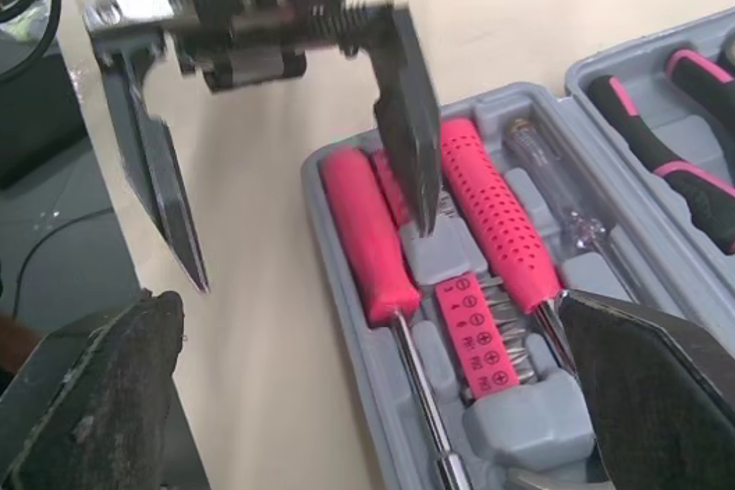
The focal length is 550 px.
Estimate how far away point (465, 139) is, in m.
0.244
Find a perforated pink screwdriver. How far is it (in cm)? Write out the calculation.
Pixel: (501, 226)
Edges: (487, 257), (536, 231)
Size in the image = sqrt((536 - 487)^2 + (257 - 231)^2) = 55 px
Actual size ≈ 2.1 cm
Depth = focal length * actual size / size in the image = 550 * 2.1 / 55 = 21.0 cm
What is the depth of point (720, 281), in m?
0.189
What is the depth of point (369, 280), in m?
0.213
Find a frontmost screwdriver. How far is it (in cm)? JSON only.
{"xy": [365, 226], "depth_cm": 22.6}
